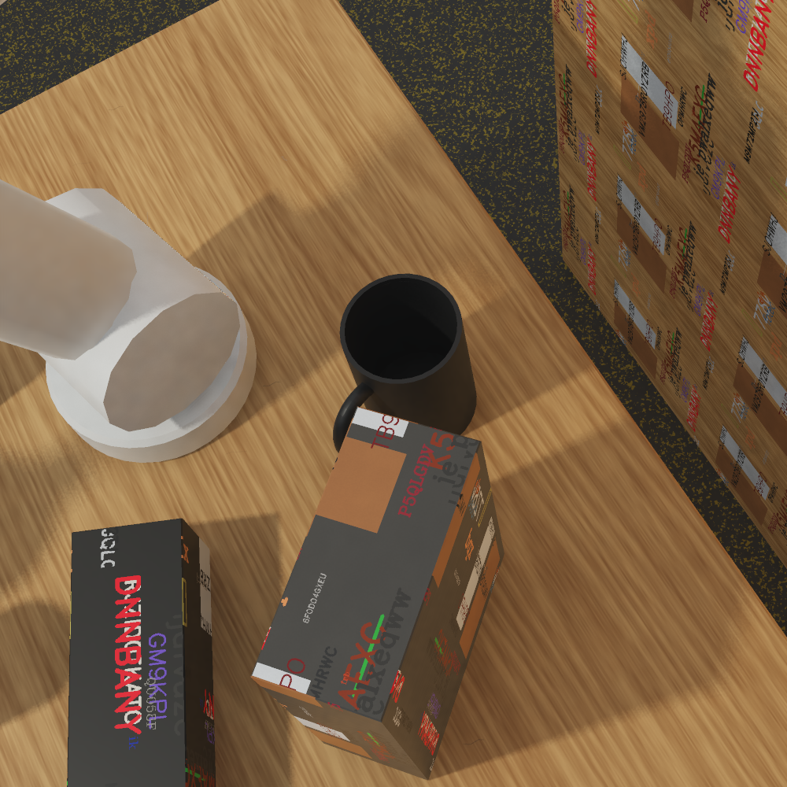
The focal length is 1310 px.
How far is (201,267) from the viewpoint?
0.955 metres

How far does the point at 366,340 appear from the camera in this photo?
0.845 meters

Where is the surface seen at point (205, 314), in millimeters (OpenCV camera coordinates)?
(-116, -49, 810)

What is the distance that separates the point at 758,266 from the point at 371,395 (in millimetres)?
497

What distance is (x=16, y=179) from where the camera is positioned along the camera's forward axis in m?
1.011

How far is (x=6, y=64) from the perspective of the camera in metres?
2.020

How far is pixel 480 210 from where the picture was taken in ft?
3.090

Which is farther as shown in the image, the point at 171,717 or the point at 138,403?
the point at 138,403

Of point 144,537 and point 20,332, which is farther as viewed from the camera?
point 144,537

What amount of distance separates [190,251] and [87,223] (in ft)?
0.600

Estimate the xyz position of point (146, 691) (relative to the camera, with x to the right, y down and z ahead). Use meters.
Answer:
(-0.143, 0.173, 0.764)

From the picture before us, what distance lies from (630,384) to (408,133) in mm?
764

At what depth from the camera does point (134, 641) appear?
2.551ft

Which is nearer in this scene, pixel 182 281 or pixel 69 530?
pixel 182 281

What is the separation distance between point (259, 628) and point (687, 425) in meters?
0.899

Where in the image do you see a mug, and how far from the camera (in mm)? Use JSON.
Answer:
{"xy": [406, 346], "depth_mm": 887}

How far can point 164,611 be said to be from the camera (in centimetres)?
78.2

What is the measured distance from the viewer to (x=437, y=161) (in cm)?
96.4
